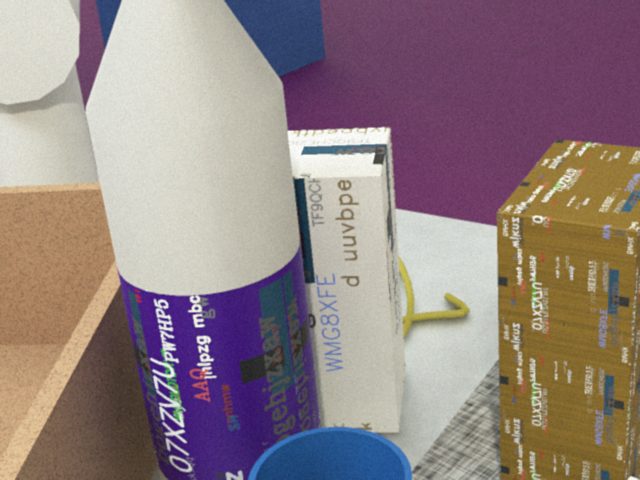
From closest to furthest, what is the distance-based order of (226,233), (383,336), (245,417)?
(226,233) → (245,417) → (383,336)

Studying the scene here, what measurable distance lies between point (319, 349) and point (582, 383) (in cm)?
15.3

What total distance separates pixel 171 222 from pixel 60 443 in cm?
11.1

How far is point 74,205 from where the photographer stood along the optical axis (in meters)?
0.67

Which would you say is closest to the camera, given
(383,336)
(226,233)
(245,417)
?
(226,233)

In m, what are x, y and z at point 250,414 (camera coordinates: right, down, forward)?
(-0.033, 0.083, 0.491)

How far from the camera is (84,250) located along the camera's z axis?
68.8 cm

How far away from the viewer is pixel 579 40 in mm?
3599

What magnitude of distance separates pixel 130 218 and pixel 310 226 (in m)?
0.13

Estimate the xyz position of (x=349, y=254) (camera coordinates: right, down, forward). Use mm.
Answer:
(16, 8, 556)

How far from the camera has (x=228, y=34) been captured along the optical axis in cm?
43.6

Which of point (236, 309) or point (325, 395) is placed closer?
point (236, 309)

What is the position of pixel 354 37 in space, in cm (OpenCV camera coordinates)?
(12.9, -75.9, 388.3)

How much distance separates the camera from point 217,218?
444mm

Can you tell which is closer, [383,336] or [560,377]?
[560,377]

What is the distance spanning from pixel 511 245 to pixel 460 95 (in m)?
2.78

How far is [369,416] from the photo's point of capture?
1.981ft

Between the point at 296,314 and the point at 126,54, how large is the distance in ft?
0.48

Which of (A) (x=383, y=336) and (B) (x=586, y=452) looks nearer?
(B) (x=586, y=452)

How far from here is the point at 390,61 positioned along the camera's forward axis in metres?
3.58

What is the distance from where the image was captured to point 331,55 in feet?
12.16

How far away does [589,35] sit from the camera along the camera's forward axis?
3.64 meters

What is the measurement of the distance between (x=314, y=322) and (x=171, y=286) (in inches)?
5.44
